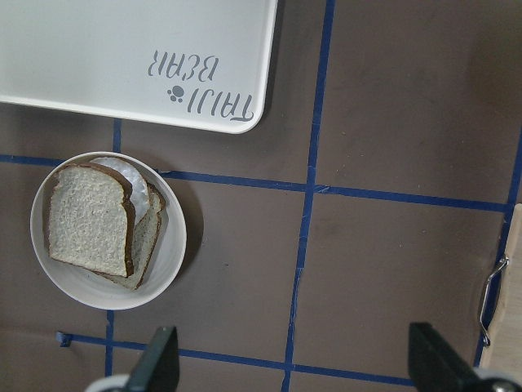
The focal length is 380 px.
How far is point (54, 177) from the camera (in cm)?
46.5
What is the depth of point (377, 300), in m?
0.477
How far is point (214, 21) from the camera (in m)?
0.442
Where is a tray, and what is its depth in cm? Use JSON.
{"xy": [182, 63], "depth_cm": 45.2}
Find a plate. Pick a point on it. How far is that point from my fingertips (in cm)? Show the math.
Where the fingertips would meet: at (290, 332), depth: about 16.0 cm
Plate: at (80, 283), depth: about 49.4 cm
Forward = object depth - fingertip depth = 49.4 - 16.0 = 33.4 cm
Right of the fingertips: about -25.0 cm
Down from the fingertips: about 5.7 cm
Distance = sqrt(forward^2 + right^2 + down^2) = sqrt(33.4^2 + (-25.0)^2 + 5.7^2) = 42.1 cm
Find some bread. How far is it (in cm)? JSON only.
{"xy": [91, 214], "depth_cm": 44.7}
